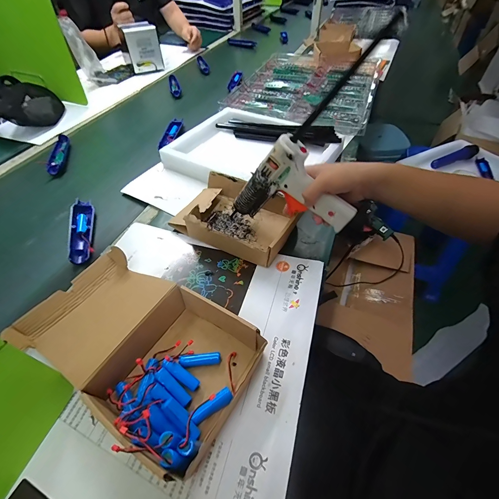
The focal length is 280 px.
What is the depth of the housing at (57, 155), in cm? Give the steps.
Endpoints: (66, 135), (52, 177)
Real size ~ 11.5 cm
Apparent size = sqrt((66 - 52)**2 + (177 - 135)**2) = 44 px
Depth = focal length * real size / apparent size = 280 * 11.5 / 44 = 73.2 cm
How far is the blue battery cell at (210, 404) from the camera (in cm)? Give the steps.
Endpoints: (191, 420), (232, 392)
Real size ~ 5.7 cm
Apparent size = sqrt((232 - 191)**2 + (420 - 392)**2) = 50 px
Depth = focal length * real size / apparent size = 280 * 5.7 / 50 = 31.9 cm
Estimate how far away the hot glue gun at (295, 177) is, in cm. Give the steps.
Endpoints: (257, 168), (342, 229)
Real size ~ 16.3 cm
Apparent size = sqrt((342 - 257)**2 + (229 - 168)**2) = 105 px
Depth = focal length * real size / apparent size = 280 * 16.3 / 105 = 43.5 cm
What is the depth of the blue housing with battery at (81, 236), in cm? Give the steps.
Endpoints: (83, 201), (79, 265)
Real size ~ 12.4 cm
Apparent size = sqrt((83 - 79)**2 + (265 - 201)**2) = 64 px
Depth = focal length * real size / apparent size = 280 * 12.4 / 64 = 54.2 cm
